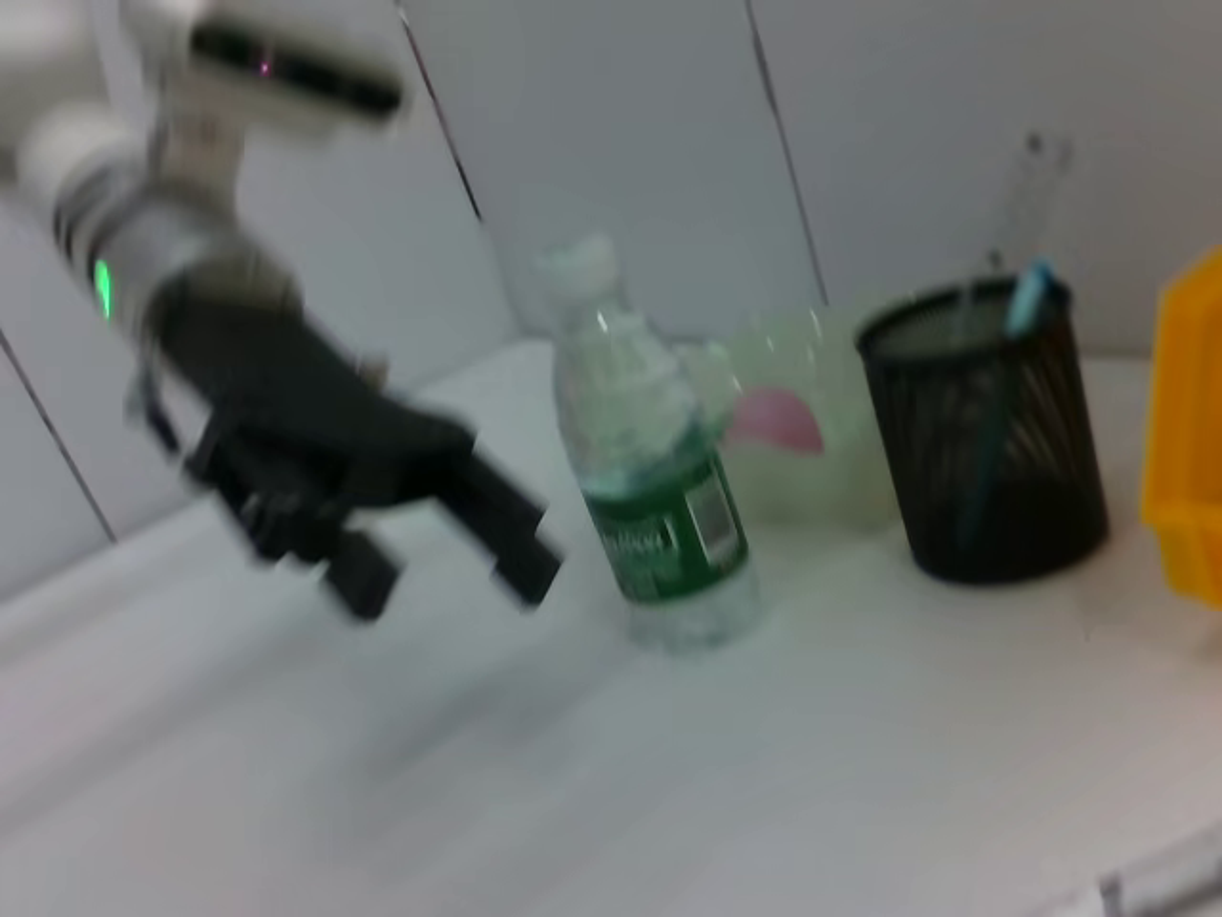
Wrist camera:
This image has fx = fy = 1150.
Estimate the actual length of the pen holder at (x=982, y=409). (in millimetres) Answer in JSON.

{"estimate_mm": 122}

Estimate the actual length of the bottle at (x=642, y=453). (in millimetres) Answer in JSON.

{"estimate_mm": 176}

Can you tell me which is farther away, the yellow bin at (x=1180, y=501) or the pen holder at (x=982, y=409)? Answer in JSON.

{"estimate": "pen holder"}

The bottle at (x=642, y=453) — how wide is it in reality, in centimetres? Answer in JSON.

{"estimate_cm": 5.6}

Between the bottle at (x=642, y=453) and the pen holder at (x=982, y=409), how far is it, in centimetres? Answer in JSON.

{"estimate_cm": 12.9}

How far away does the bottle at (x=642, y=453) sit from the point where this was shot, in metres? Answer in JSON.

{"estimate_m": 0.456}

